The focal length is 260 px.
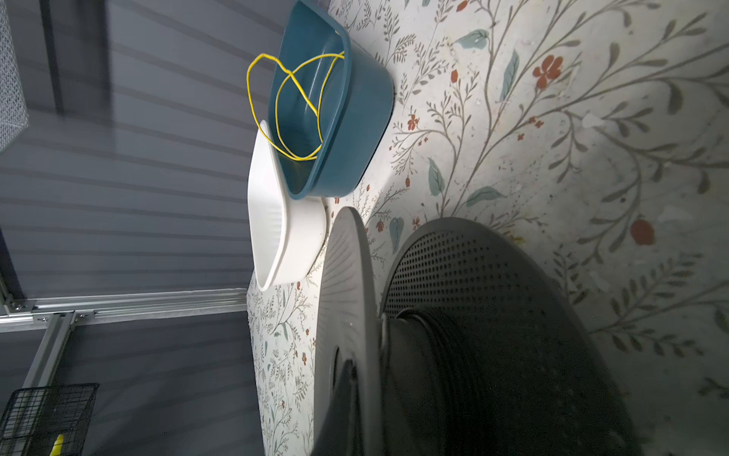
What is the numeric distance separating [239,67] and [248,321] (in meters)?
0.619

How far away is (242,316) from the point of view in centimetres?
76.1

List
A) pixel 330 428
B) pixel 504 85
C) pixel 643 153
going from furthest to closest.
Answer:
pixel 504 85 → pixel 643 153 → pixel 330 428

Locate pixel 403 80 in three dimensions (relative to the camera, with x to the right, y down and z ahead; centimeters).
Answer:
(3.8, -13.4, 24.8)

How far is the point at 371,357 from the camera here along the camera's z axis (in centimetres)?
6.7

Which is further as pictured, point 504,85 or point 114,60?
point 114,60

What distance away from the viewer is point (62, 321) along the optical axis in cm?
55.2

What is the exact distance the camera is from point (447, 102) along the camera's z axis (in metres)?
0.204

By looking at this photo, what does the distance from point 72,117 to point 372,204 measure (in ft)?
1.635

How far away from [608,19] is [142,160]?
0.633m

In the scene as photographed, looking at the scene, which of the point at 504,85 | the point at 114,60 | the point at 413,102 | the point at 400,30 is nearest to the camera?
the point at 504,85

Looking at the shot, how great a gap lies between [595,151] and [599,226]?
3.5 centimetres

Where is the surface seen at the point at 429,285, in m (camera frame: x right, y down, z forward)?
(0.042, 0.034, 0.164)

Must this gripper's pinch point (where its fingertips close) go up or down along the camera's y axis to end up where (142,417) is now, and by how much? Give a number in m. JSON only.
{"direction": "down", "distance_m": 0.307}

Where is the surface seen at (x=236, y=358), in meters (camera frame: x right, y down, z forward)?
(-0.337, 0.319, 0.671)

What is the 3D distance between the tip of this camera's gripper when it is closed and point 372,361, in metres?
0.033

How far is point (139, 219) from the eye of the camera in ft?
1.756

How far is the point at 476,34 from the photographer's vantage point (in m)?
0.186

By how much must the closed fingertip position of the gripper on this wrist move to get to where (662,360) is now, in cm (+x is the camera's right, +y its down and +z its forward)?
(12.3, 0.0, 1.1)

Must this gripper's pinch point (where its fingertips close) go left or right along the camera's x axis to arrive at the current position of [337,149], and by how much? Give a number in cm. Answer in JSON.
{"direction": "left", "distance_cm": 2.5}

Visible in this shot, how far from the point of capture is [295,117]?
0.419m

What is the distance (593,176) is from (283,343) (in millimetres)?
487

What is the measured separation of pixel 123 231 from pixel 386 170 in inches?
23.76

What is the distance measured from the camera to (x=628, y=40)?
120 mm

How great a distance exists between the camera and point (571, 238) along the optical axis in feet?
0.435

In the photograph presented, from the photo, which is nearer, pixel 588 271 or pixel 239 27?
pixel 588 271

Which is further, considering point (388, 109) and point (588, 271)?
point (388, 109)
